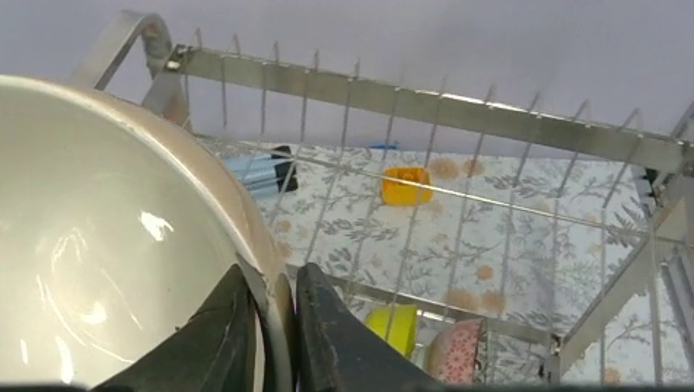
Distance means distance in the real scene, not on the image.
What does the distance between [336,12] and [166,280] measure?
23.30 inches

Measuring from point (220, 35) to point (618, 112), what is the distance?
1.678ft

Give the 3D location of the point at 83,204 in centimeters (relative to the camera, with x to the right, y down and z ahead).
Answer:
(-7.2, 0.2, 16.5)

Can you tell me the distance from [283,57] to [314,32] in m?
0.054

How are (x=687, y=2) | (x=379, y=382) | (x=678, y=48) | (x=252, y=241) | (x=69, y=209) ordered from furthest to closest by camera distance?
(x=678, y=48) → (x=687, y=2) → (x=69, y=209) → (x=252, y=241) → (x=379, y=382)

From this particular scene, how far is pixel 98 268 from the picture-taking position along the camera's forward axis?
6.77 inches

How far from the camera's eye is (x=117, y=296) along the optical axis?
17.4 centimetres

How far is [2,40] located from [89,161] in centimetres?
71.8

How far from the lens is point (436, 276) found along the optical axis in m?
0.773

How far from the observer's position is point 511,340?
72.3 cm

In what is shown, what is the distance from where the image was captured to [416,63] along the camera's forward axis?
30.62 inches

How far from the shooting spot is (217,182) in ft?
0.397

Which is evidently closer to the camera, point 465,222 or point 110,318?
point 110,318

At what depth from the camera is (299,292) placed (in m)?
0.118

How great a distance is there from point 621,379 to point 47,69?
2.556 feet

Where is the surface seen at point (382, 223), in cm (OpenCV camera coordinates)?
(4.3, 3.5, 81.3)

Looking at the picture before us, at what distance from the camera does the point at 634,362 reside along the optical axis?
723mm

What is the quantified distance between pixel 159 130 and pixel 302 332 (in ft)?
0.159

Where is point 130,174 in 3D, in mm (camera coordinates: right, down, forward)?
(-57, -6, 160)

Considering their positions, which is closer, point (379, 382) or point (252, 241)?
point (379, 382)

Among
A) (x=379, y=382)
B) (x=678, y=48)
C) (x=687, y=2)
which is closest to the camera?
(x=379, y=382)

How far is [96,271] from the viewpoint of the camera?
0.172 m
